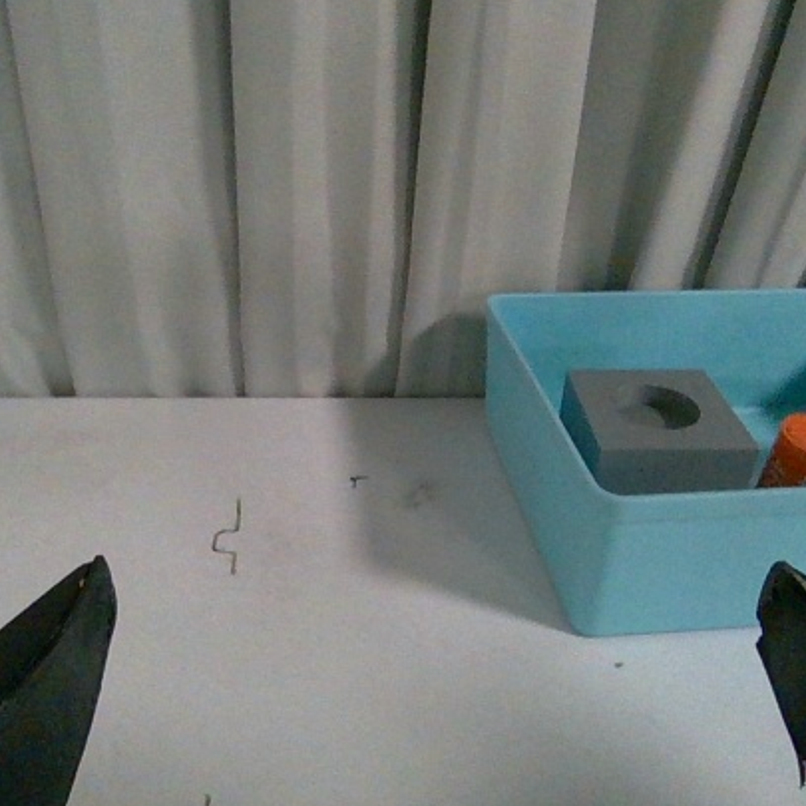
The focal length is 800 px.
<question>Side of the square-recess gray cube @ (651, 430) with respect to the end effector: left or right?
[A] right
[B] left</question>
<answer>A</answer>
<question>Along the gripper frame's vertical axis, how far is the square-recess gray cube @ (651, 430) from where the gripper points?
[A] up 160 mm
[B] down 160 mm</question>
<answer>B</answer>
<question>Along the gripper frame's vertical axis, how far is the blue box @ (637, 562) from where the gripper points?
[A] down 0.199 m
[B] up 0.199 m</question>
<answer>A</answer>
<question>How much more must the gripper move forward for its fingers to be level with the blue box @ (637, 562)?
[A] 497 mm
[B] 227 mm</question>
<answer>B</answer>
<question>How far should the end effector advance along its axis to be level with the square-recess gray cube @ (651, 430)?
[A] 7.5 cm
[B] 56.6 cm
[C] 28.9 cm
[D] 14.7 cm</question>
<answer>C</answer>
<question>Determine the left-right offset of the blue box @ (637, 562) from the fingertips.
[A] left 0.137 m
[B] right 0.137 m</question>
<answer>B</answer>
